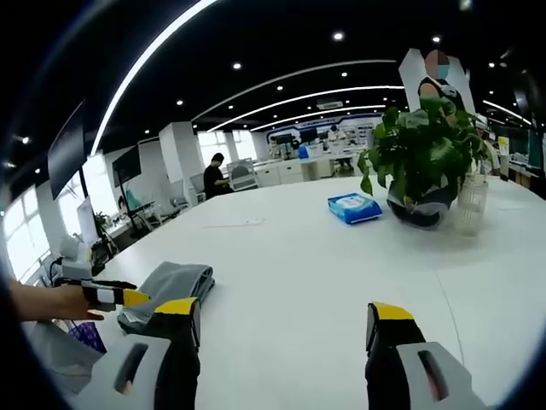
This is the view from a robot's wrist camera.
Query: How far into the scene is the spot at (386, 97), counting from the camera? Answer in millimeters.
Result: approx. 4244mm
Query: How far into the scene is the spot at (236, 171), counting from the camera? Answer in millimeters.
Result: approx. 2766mm
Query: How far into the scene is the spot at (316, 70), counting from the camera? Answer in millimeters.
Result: approx. 2809mm
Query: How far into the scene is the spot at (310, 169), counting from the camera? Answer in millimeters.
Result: approx. 3052mm
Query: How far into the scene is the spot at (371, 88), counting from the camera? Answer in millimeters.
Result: approx. 3383mm
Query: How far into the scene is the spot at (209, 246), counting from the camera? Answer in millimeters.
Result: approx. 512mm
